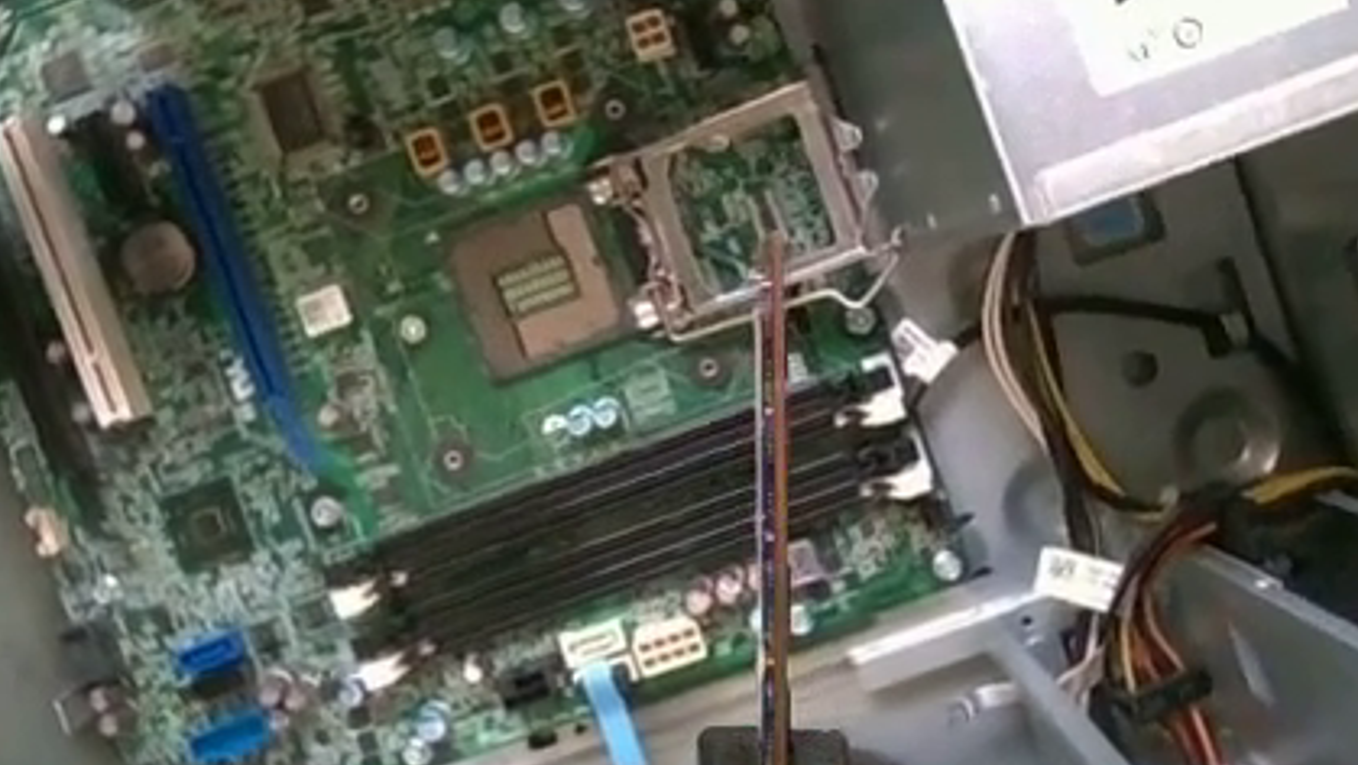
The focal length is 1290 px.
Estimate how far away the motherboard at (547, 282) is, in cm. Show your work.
True size: about 24.9 cm
Edge pixels: (6, 457), (867, 180)
Size in pixels = sqrt((867 - 6)^2 + (457 - 180)^2) = 904 px
Distance = focal length * true size / size in pixels = 1290 * 24.9 / 904 = 35.5 cm
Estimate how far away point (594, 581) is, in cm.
35.0
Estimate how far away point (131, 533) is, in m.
0.36
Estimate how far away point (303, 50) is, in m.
0.35
